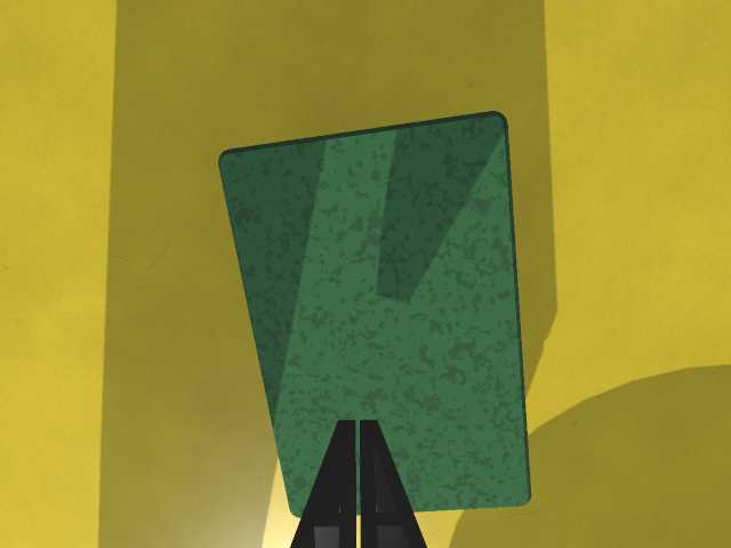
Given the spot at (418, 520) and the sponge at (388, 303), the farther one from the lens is the spot at (418, 520).
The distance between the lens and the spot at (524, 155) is 127 mm.
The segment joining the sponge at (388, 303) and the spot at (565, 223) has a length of 54 mm.
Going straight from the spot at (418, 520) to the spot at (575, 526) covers 48 mm.
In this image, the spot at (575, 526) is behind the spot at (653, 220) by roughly 26 mm.
